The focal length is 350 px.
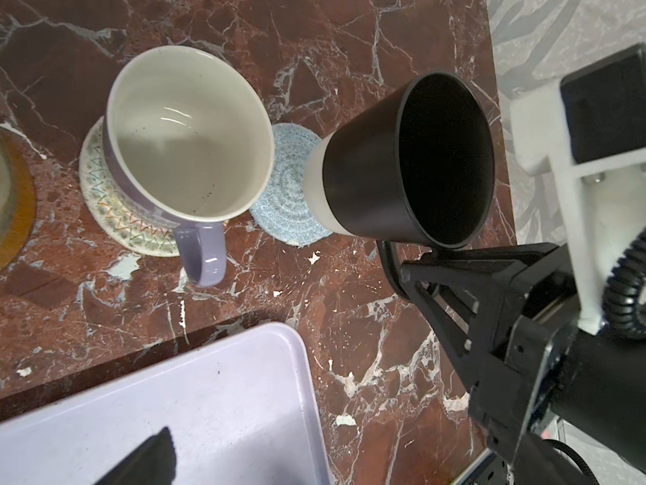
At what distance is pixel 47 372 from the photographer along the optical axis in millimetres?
226

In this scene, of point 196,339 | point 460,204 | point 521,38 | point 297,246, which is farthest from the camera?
point 521,38

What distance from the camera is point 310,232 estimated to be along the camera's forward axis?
33.5 cm

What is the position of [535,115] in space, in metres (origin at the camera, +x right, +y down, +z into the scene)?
(0.084, -0.047, 0.135)

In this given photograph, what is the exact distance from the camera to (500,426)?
5.52 inches

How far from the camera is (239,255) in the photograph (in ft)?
0.990

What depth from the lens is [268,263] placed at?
12.44 inches

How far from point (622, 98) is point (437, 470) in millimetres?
446

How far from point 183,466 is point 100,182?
0.198m

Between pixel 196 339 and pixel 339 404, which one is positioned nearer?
pixel 196 339

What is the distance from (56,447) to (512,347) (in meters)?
0.267

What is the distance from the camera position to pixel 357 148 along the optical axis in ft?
0.630

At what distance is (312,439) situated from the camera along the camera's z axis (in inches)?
12.71

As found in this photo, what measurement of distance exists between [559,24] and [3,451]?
787 mm

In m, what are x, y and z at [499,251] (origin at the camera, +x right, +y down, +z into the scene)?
(0.098, 0.005, 0.189)

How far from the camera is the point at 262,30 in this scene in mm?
328

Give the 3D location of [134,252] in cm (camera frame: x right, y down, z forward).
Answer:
(-13.3, 0.7, 25.8)

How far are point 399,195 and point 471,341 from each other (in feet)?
0.249

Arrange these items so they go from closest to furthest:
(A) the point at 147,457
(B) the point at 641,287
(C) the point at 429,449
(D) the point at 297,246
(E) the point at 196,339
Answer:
(A) the point at 147,457
(B) the point at 641,287
(E) the point at 196,339
(D) the point at 297,246
(C) the point at 429,449

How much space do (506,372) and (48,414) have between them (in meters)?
0.259

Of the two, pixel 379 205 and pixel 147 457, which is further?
pixel 379 205

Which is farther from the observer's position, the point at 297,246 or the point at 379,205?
the point at 297,246

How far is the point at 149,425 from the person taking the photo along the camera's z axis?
25.2 centimetres
